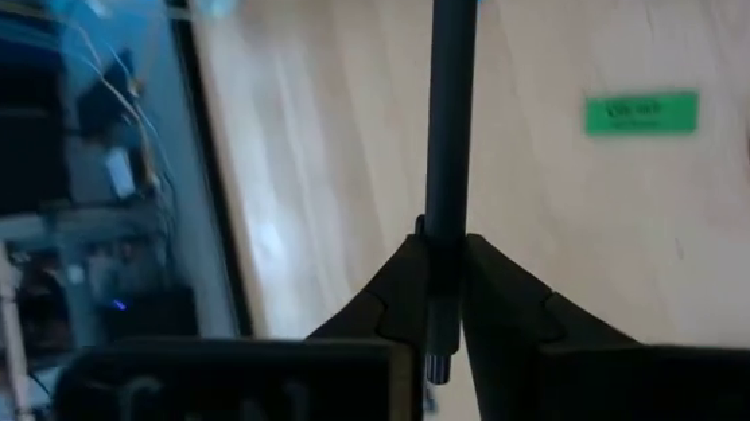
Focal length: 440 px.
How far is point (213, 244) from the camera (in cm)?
50.7
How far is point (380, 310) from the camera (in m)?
0.068
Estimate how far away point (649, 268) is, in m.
0.224
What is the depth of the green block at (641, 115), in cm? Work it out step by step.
True span ~ 2.0 cm
Opposite edges: (641, 95), (642, 134)
Span in pixels = sqrt((642 - 641)**2 + (134 - 95)**2) = 39 px
Depth = focal length * true span / span in pixels = 440 * 2.0 / 39 = 22.6 cm
